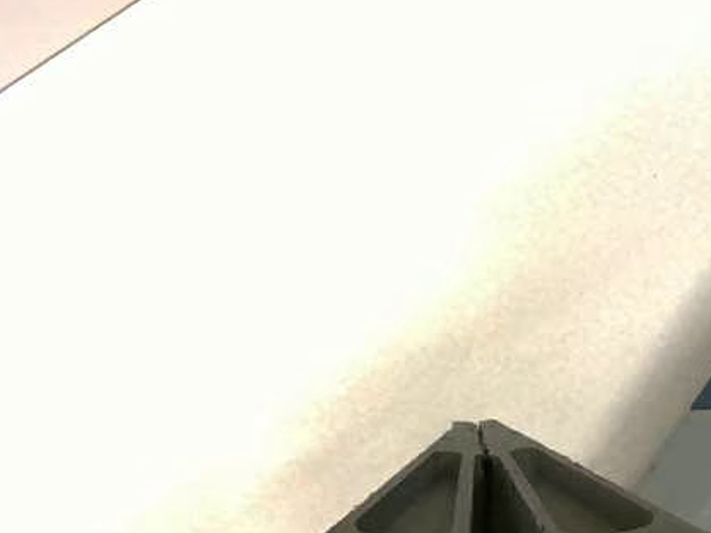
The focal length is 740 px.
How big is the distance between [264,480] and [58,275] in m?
0.120

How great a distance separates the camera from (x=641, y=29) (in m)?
0.302

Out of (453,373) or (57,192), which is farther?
(57,192)

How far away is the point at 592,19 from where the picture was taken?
30.6 cm

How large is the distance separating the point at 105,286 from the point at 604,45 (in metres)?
0.227

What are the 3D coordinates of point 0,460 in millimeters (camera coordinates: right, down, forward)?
(-141, 78, 305)

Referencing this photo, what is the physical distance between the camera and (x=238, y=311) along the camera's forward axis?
30.3 centimetres

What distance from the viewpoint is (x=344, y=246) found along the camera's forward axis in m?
0.302

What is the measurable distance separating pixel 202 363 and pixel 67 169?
102 millimetres

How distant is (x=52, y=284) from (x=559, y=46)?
230 millimetres

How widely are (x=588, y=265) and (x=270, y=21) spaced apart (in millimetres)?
169

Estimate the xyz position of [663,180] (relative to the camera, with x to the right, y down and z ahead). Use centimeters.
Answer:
(12.3, -3.5, 28.8)

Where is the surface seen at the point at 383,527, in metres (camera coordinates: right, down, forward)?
(0.004, 0.033, 0.090)

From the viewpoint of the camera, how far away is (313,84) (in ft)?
1.044

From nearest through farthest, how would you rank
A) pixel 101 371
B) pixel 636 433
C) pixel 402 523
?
pixel 402 523 → pixel 636 433 → pixel 101 371

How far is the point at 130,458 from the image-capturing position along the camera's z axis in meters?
0.297

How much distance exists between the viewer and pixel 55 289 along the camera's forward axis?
0.316 metres

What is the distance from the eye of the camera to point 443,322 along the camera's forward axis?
0.289 m

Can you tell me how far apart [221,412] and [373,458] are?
63mm

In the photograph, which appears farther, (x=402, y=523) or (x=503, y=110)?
(x=503, y=110)

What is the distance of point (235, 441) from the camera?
11.49 inches

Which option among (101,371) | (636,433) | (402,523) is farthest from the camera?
(101,371)

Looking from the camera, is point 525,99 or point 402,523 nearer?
point 402,523
